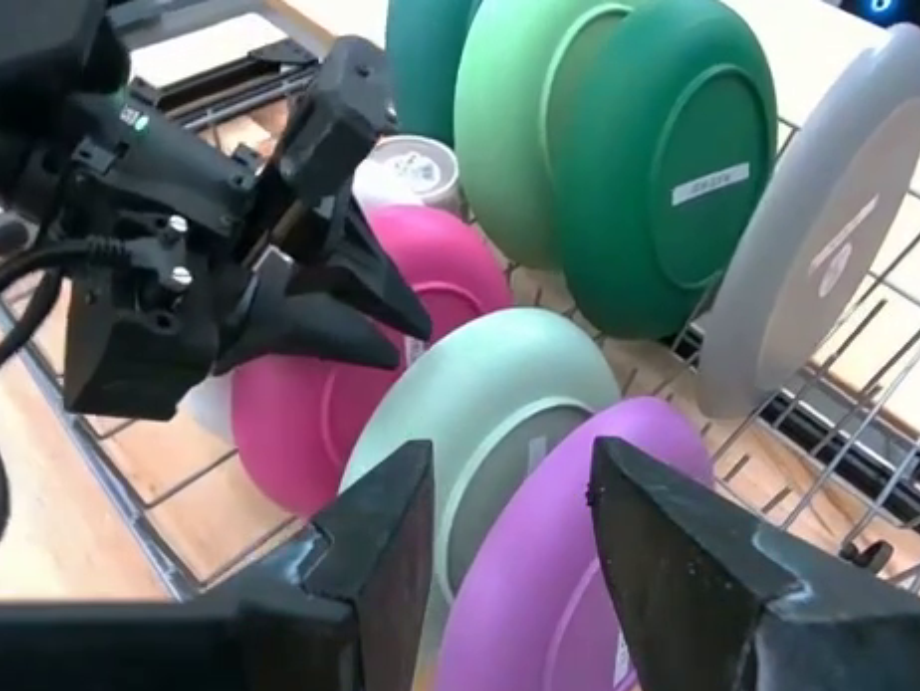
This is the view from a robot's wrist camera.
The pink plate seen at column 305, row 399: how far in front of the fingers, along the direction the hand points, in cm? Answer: about 18.4 centimeters
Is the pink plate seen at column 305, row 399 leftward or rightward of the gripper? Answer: left
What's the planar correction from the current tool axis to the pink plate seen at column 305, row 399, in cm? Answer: 8.6 centimeters to the left; 7.2 centimeters down
